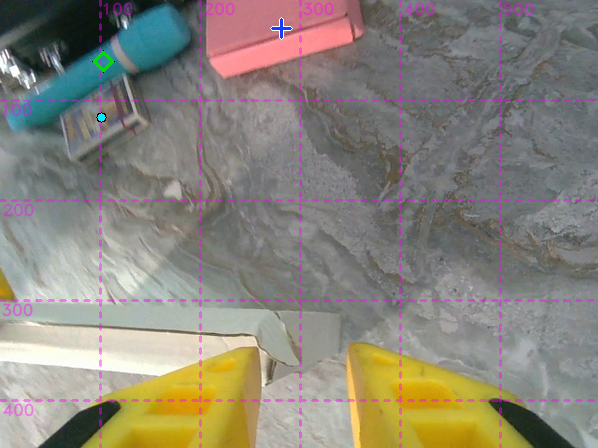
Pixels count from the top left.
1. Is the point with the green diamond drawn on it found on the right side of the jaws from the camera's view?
No
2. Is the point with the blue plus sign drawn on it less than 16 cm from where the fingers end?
No
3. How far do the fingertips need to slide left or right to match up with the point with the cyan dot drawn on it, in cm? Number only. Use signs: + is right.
-20.2
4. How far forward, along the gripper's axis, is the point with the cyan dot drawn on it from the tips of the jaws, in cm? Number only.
31.1
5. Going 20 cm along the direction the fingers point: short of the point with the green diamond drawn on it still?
Yes
